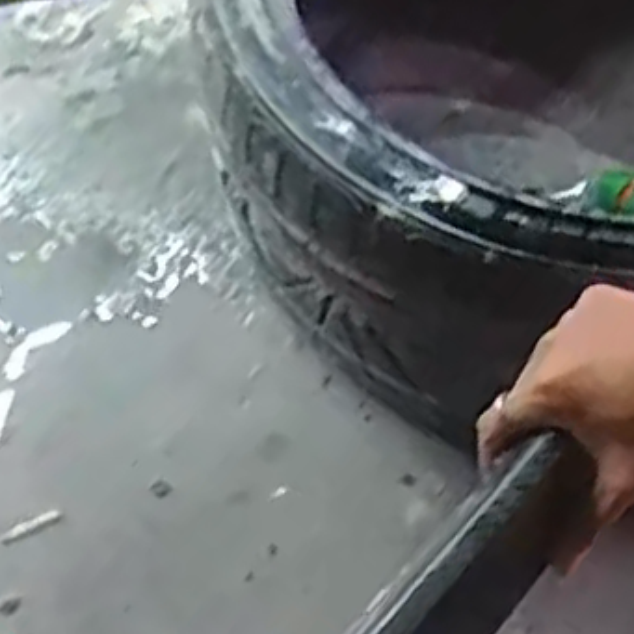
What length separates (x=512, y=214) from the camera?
0.674m

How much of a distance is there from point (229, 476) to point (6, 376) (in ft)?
0.654

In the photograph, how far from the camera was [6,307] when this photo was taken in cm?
97.9

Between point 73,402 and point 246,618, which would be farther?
point 73,402

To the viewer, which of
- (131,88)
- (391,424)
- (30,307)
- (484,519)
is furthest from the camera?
(131,88)

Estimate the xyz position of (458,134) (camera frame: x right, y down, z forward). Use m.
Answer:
(0.135, -0.173, 1.089)

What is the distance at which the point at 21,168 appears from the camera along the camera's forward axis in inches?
42.00

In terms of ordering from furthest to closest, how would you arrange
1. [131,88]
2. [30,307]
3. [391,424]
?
[131,88] > [30,307] > [391,424]

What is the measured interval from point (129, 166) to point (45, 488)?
326 mm

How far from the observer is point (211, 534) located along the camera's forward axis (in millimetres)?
848

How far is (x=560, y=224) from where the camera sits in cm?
67.0

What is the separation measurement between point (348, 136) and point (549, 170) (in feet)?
1.244

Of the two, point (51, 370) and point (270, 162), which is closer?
point (270, 162)

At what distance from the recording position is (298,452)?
87.5 centimetres

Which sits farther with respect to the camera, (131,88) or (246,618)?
(131,88)

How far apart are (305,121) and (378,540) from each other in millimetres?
308

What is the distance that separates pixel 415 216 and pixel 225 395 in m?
0.289

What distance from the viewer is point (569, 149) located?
1034 mm

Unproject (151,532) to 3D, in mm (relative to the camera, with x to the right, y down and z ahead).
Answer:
(-120, 159, 853)

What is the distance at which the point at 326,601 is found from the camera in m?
0.819

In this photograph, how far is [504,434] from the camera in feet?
1.763

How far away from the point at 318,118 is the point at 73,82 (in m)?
0.474

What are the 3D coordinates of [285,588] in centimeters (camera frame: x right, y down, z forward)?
(-2.3, 19.7, 82.6)
